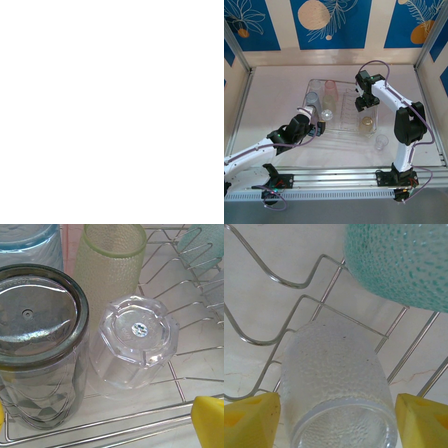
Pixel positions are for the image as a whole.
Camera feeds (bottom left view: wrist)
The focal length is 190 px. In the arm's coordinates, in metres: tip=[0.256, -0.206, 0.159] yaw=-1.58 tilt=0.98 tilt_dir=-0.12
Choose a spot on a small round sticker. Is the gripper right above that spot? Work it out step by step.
Small round sticker: pixel (139, 329)
Going straight down, the gripper lands at: (76, 429)
Gap right in the image ≈ 0.040 m
Gap up in the image ≈ 0.065 m
Image right, in the arm's axes = (cos(yaw), sin(yaw)) = (cos(-1.58), sin(-1.58)) = (-0.009, -1.000)
Image up, in the arm's axes = (-sin(yaw), cos(yaw)) = (1.000, -0.009)
Move = gap right * image right + gap up * image up = 0.040 * (-0.009, -1.000) + 0.065 * (1.000, -0.009) = (0.065, -0.041) m
Target = tip + move = (0.256, -0.206) + (0.065, -0.041) = (0.321, -0.247) m
Distance to move = sqrt(0.065^2 + (-0.041)^2) = 0.077 m
Lined up (within 0.02 m)? 0.077 >= 0.02, so no
